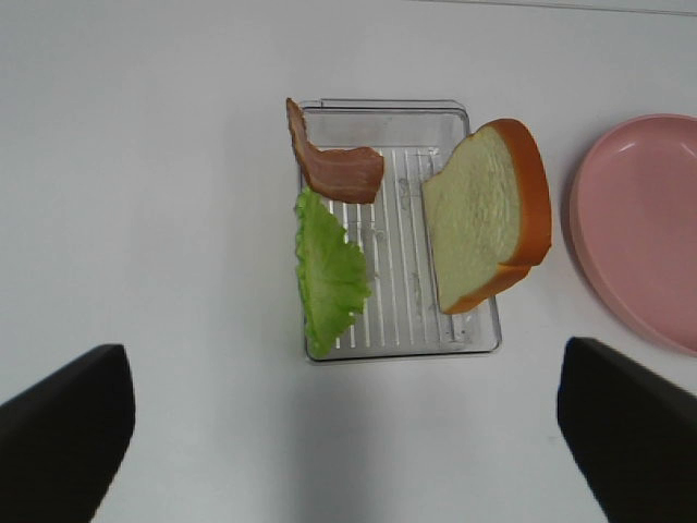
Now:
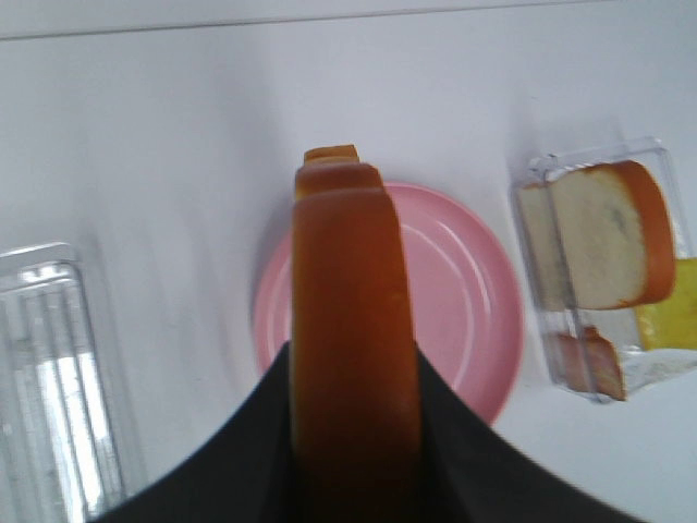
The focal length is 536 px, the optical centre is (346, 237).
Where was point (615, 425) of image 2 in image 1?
out of view
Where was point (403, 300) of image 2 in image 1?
moved
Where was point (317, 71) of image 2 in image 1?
[617, 43]
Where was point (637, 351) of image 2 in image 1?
out of view
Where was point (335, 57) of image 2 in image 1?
[632, 36]
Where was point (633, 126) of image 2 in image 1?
out of view
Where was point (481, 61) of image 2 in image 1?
out of view
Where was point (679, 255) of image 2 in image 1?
out of view
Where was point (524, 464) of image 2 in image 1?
on the gripper
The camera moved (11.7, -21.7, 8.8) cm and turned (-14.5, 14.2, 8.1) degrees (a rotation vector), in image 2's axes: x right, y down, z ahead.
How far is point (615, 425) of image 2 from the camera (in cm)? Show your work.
Same point in image 1: out of view, so can't triangulate
Depth by eye: about 47.0 cm
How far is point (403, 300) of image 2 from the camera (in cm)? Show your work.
Same point in image 1: it moved, so can't triangulate
Depth by eye: about 8.0 cm
